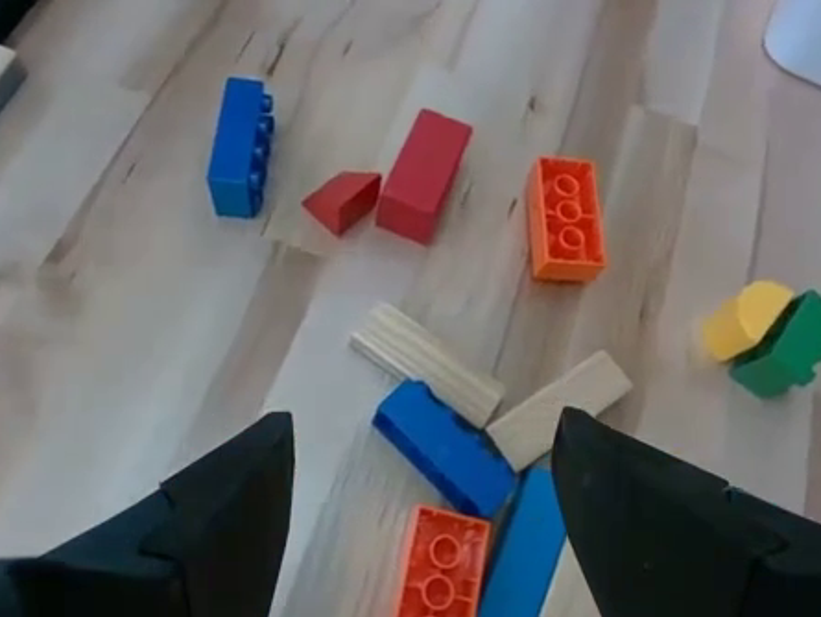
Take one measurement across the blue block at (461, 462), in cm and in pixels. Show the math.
Physical span ~ 6.4 cm
Endpoints: (393, 393), (502, 503)
Span in pixels = sqrt((502 - 393)**2 + (503 - 393)**2) = 155 px
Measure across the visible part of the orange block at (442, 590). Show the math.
Physical span ~ 3.1 cm
Endpoints: (403, 584), (477, 596)
Span in pixels = sqrt((477 - 403)**2 + (596 - 584)**2) = 75 px
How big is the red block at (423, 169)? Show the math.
Physical span ~ 6.5 cm
Endpoints: (400, 233), (443, 117)
Span in pixels = sqrt((443 - 400)**2 + (233 - 117)**2) = 124 px
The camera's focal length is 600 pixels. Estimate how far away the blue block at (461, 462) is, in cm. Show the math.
Distance = focal length * physical span / span in pixels = 600 * 6.4 / 155 = 24.8 cm
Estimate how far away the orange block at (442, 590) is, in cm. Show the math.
Distance = focal length * physical span / span in pixels = 600 * 3.1 / 75 = 24.8 cm
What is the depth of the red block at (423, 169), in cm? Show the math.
Distance = focal length * physical span / span in pixels = 600 * 6.5 / 124 = 31.5 cm
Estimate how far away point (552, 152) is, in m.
0.352
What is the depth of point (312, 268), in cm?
31.2
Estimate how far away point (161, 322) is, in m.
0.294
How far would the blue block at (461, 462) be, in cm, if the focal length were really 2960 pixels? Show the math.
Distance = focal length * physical span / span in pixels = 2960 * 6.4 / 155 = 122.2 cm
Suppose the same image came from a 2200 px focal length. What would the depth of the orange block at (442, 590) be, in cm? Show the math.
Distance = focal length * physical span / span in pixels = 2200 * 3.1 / 75 = 90.9 cm
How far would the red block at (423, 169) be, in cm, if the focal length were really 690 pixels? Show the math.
Distance = focal length * physical span / span in pixels = 690 * 6.5 / 124 = 36.2 cm
